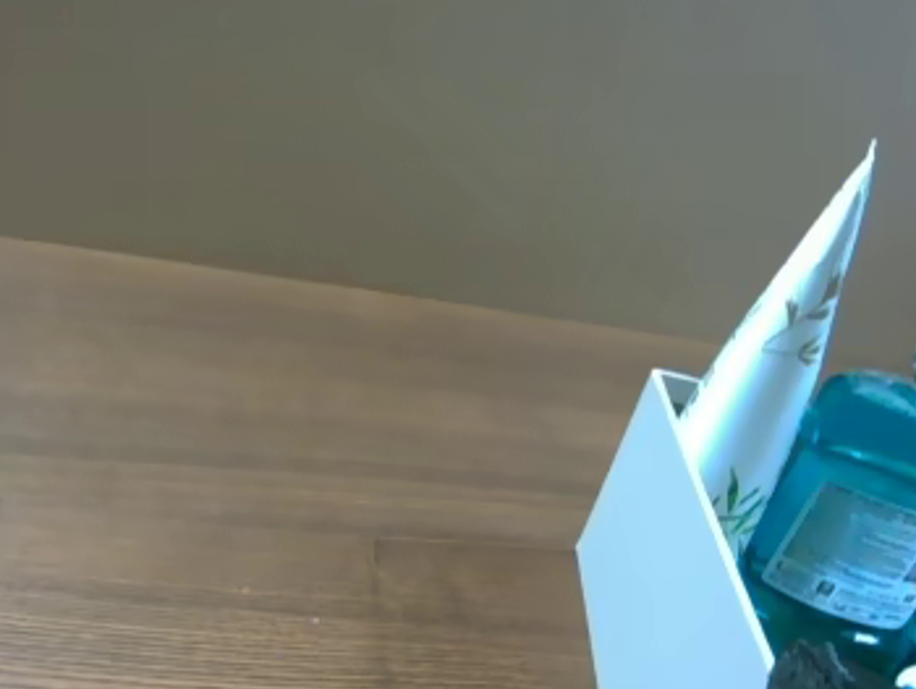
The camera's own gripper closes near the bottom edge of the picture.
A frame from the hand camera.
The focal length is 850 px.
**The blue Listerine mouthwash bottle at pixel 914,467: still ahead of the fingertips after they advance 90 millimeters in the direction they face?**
Yes.

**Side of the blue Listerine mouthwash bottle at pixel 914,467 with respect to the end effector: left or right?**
Right.

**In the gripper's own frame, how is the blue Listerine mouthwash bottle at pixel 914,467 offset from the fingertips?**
Right by 203 millimeters / down by 92 millimeters / forward by 192 millimeters.

